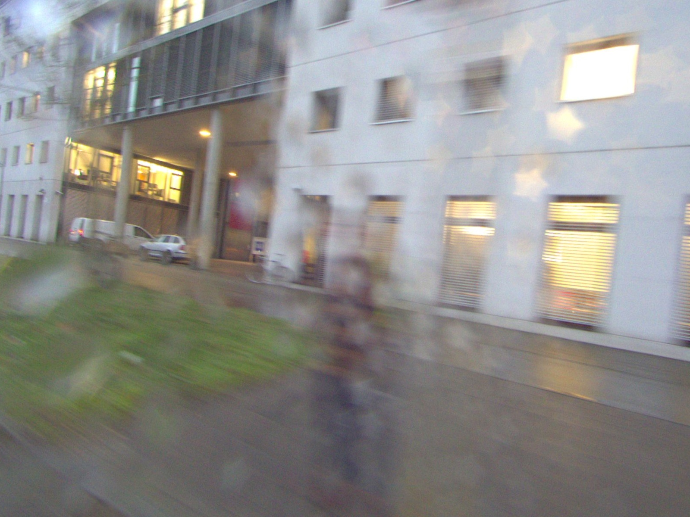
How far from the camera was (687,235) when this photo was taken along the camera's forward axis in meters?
8.22

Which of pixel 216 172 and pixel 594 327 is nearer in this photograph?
pixel 594 327

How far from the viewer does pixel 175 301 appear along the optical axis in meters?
8.70

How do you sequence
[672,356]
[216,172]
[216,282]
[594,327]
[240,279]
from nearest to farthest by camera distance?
1. [672,356]
2. [594,327]
3. [216,282]
4. [240,279]
5. [216,172]

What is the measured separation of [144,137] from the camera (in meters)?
27.0

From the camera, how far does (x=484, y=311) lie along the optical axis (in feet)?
34.6

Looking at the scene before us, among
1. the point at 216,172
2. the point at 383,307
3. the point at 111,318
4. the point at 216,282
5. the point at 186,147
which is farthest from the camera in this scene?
the point at 186,147

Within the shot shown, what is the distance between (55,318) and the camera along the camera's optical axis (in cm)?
628

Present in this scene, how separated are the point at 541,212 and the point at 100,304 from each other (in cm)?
944

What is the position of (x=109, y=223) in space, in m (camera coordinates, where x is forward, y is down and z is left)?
(26.84, -2.06, 14.39)

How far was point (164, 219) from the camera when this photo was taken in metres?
34.9

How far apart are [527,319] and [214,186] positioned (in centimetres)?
1476

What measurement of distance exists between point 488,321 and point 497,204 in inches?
112

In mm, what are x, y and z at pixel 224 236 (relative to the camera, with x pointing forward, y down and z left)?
(39334, -1907, 10899)

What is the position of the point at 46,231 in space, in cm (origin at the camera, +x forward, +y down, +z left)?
(2817, -164, 1901)

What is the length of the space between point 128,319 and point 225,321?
143cm

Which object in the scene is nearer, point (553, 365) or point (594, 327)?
point (553, 365)

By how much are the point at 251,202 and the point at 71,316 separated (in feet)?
121

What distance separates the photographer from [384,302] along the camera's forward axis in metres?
2.48

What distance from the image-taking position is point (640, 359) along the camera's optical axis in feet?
26.0

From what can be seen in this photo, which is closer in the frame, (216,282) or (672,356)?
(672,356)

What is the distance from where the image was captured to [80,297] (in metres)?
8.36

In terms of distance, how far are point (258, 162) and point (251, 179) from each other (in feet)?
39.8
